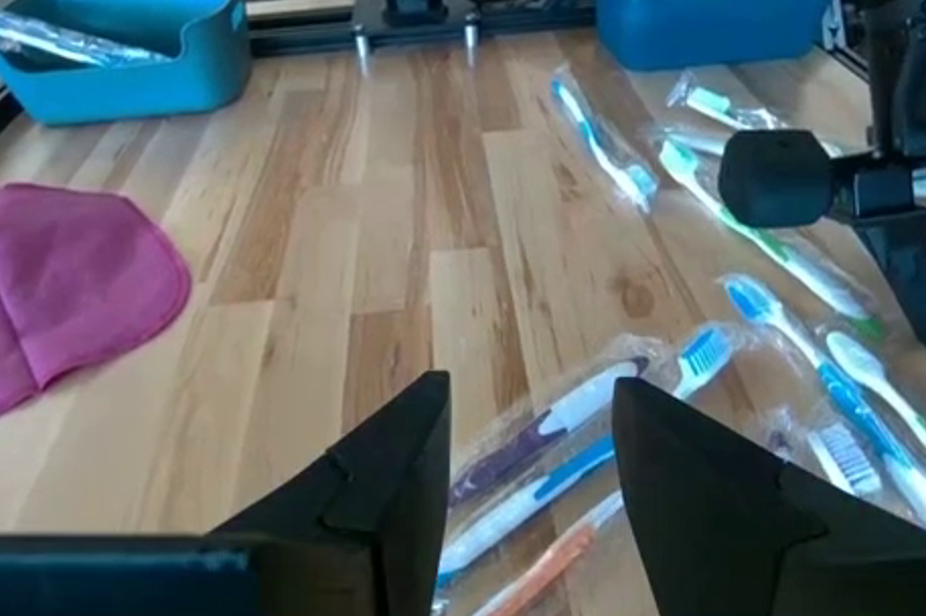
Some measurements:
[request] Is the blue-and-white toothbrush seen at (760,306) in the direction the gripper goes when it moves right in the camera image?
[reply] Yes.
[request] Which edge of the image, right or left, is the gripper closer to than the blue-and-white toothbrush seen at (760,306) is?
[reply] Left.
